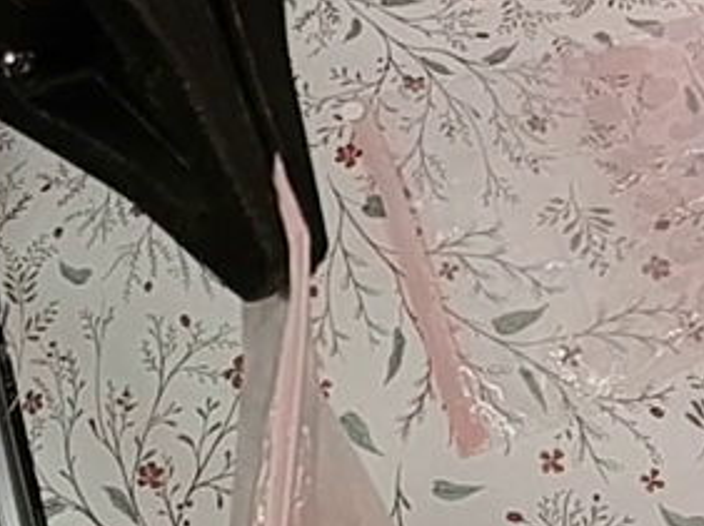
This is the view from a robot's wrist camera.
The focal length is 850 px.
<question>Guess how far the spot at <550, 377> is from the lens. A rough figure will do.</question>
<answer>Approximately 45 cm</answer>
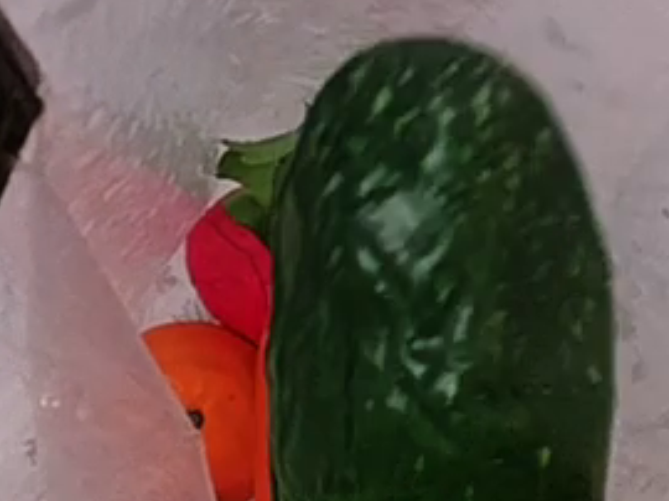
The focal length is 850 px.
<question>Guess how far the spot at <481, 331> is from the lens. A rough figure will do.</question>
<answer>Approximately 8 cm</answer>
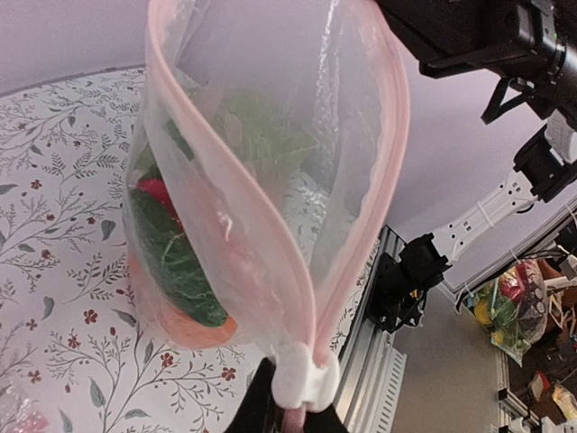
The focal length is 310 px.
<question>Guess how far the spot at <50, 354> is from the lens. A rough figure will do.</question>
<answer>Approximately 22 cm</answer>
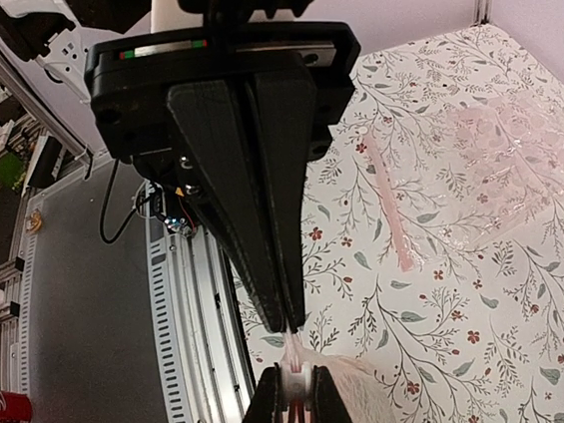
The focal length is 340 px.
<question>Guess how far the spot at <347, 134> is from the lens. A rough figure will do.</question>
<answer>Approximately 55 cm</answer>
